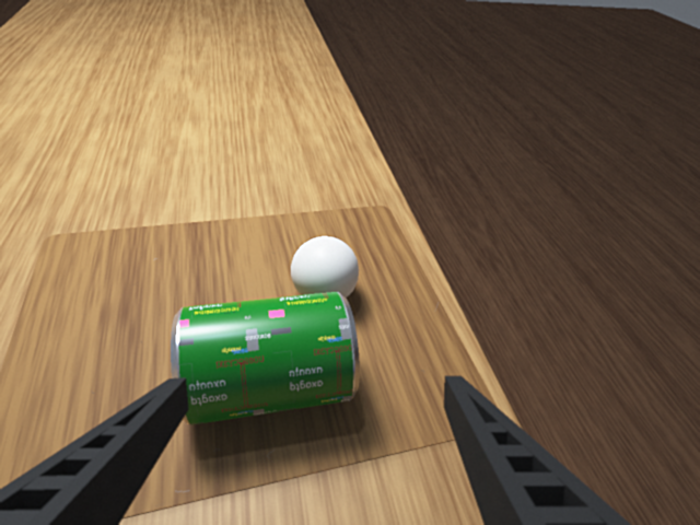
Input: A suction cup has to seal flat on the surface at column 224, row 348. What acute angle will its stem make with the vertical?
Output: 25°.
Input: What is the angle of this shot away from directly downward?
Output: 47°.
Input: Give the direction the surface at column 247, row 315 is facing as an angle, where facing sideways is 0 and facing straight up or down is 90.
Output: 83°.
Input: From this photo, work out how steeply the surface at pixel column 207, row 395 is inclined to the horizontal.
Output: 66°.
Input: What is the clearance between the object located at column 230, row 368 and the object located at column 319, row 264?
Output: 2cm.
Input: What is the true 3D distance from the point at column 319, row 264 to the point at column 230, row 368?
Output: 12cm.
